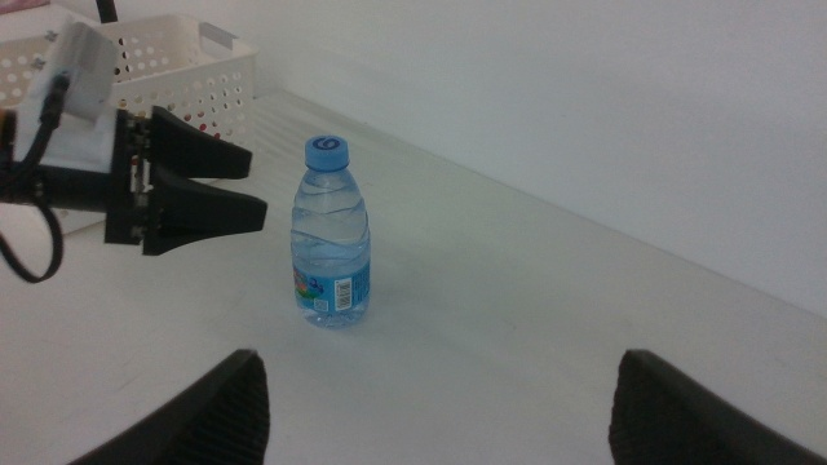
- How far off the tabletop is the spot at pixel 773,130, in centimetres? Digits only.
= 16.2
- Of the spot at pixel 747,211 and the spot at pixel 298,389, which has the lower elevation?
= spot at pixel 298,389
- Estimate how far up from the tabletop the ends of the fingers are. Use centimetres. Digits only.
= 27.0
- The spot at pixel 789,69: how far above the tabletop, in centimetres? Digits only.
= 21.7
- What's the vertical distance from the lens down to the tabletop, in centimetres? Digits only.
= 36.3
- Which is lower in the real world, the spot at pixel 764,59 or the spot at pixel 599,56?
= spot at pixel 599,56
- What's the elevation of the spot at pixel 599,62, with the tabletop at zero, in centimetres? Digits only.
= 17.9
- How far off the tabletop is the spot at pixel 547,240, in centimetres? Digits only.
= 0.0
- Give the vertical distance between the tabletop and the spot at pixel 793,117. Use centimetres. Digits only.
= 17.8
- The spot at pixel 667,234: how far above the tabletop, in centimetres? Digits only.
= 2.2
